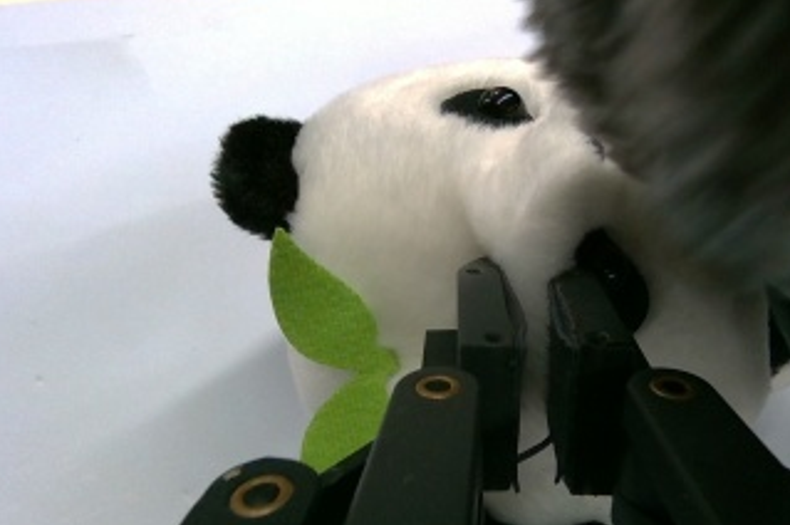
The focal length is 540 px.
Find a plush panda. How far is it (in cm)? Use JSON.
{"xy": [444, 169], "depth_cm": 10.8}
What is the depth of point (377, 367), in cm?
12.5
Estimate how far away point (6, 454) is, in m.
0.152
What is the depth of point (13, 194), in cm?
19.8
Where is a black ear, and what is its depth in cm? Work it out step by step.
Pixel: (253, 174)
Endpoints: (250, 232), (261, 118)
Apparent size = √((261 − 250)² + (232 − 118)²) = 115 px
Actual size ≈ 2.6 cm
Depth = focal length × actual size / apparent size = 540 × 2.6 / 115 = 12.2 cm
